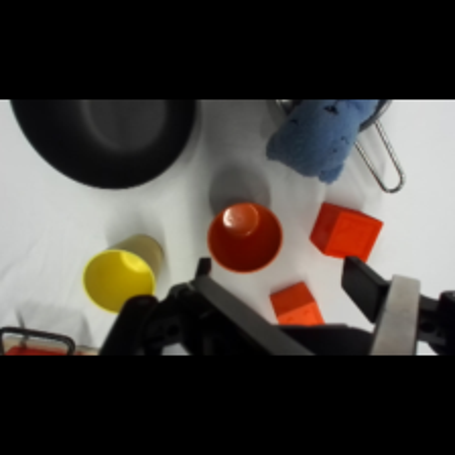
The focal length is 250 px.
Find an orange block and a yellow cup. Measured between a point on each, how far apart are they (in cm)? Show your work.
Orange block: at (340, 232), depth ≈ 28.6 cm
Yellow cup: at (131, 269), depth ≈ 33.8 cm
Offset in the image plane ≈ 26.9 cm
Depth offset = 33.8 - 28.6 = 5.2 cm
Straight-line distance = √(offset in the image plane² + depth offset²) = √(26.9² + 5.2²) = 27.4 cm
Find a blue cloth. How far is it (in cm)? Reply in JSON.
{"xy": [315, 139], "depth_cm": 21.6}
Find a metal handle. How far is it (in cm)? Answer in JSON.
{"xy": [378, 124], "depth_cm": 26.1}
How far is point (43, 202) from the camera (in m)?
0.317
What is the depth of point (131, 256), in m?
0.336
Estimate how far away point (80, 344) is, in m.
0.377
